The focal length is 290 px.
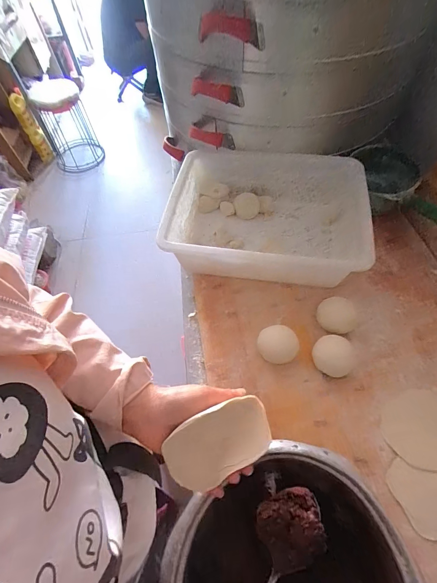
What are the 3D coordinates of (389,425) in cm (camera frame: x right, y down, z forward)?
(29.2, 22.8, 50.1)

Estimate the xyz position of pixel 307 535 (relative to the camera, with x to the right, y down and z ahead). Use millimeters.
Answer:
(86, 236, 284)

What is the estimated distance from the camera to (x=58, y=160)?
7.799ft

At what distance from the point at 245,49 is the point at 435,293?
2.037 feet

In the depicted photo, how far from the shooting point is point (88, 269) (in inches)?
80.60

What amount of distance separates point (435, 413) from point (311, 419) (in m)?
0.211

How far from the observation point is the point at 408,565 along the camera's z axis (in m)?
0.308

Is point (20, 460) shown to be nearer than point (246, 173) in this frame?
Yes

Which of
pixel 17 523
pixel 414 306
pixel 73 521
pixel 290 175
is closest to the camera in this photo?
pixel 17 523

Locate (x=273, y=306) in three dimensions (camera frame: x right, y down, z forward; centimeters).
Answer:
(12.0, 3.2, 63.4)

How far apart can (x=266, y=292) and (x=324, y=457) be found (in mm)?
353

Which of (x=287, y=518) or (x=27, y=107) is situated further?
(x=27, y=107)

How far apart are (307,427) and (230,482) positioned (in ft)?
0.793

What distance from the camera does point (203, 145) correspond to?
739 mm

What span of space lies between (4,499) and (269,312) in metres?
0.518

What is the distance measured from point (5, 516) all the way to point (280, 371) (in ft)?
1.526

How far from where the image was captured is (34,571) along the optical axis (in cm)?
17.5

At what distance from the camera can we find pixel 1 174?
209.0cm

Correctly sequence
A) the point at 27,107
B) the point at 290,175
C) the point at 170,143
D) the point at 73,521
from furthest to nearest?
the point at 27,107
the point at 170,143
the point at 290,175
the point at 73,521

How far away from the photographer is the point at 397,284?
65.1 cm

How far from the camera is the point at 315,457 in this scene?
357mm

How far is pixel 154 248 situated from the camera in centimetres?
207.8

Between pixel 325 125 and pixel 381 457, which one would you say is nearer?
pixel 381 457
